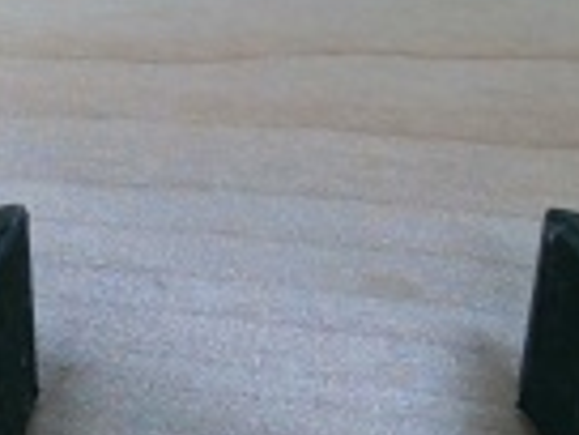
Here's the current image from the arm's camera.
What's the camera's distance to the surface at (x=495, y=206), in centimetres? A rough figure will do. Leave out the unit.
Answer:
12
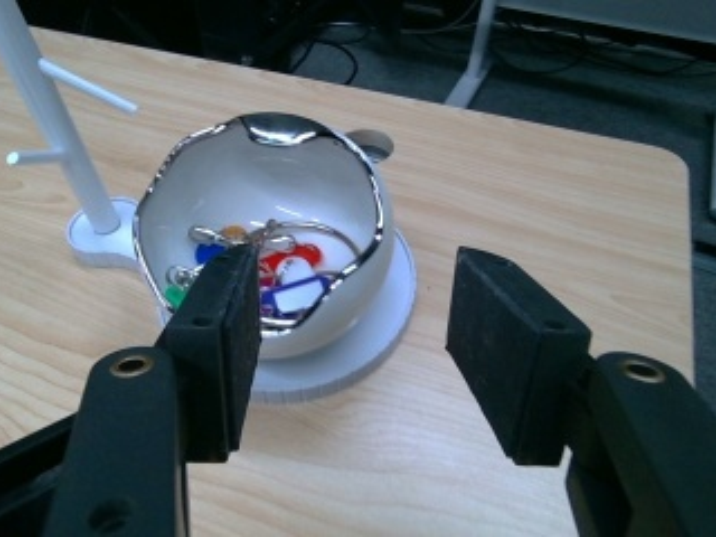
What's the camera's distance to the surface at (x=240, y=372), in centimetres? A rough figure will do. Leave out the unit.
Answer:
8
